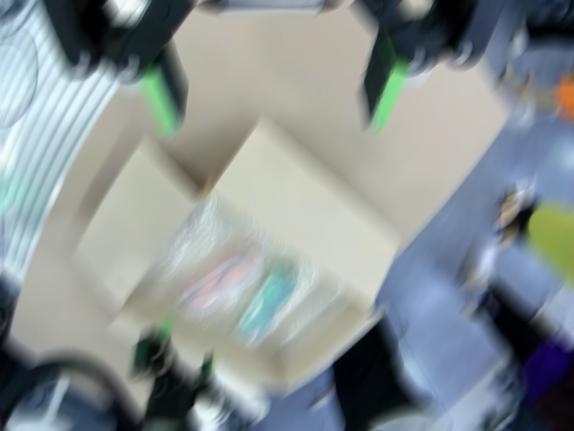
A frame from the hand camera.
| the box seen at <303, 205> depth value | 484 mm |
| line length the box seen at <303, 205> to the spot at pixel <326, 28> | 282 mm |
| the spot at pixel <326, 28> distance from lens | 456 mm |
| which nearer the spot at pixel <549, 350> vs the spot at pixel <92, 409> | the spot at pixel <549, 350> |
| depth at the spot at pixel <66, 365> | 260 mm |
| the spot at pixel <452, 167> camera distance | 579 mm |
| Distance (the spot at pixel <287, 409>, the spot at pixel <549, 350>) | 1810 mm |
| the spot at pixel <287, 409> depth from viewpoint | 2108 mm |
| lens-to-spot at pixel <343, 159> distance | 540 mm |
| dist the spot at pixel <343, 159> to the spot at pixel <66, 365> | 499 mm |
